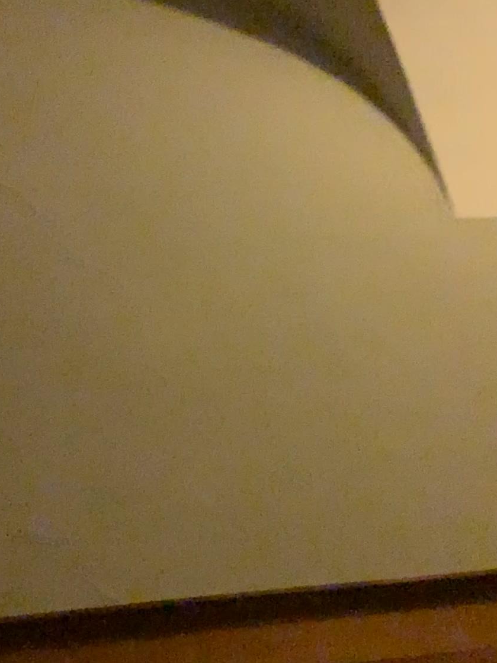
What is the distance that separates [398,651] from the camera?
87.3 inches

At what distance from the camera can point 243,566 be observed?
7.52ft

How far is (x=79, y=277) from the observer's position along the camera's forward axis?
8.47ft

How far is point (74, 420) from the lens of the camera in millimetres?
2374

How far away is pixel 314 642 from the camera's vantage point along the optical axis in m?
2.19

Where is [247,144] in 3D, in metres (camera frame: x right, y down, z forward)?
(0.00, -0.58, 2.96)

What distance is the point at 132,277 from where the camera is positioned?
2.62m

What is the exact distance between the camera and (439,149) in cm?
307

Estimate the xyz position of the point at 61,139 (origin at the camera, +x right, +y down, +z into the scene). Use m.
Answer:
(-0.56, -0.57, 2.81)

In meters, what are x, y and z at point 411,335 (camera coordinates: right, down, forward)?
(0.46, 0.01, 2.71)

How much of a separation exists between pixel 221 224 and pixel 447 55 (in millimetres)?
1010

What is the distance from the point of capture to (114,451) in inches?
92.7

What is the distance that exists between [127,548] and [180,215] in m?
1.00

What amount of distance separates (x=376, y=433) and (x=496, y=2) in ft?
5.18

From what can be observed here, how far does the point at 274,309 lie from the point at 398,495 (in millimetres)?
612

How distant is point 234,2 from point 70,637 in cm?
221

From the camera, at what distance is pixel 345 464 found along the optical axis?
247 centimetres
